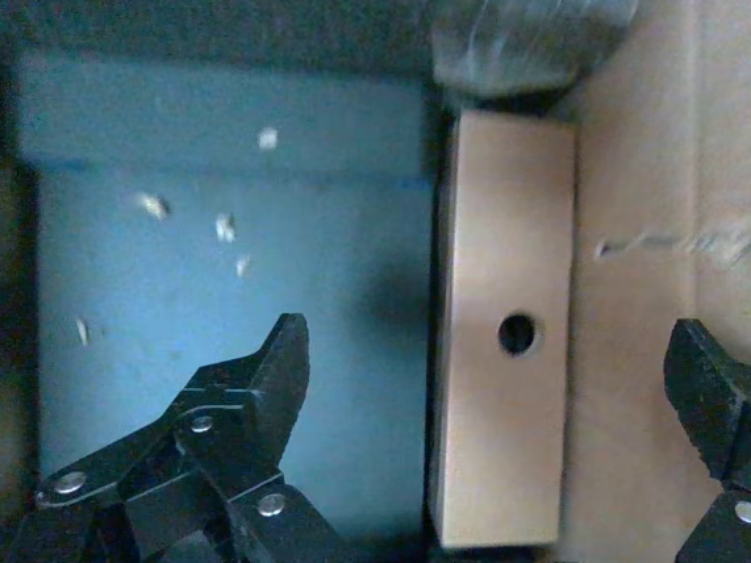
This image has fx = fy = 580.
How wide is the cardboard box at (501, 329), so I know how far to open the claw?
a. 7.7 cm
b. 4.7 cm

b

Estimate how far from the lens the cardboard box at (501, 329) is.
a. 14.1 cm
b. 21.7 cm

b

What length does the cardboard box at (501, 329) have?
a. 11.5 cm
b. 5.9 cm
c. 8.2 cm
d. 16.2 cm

d

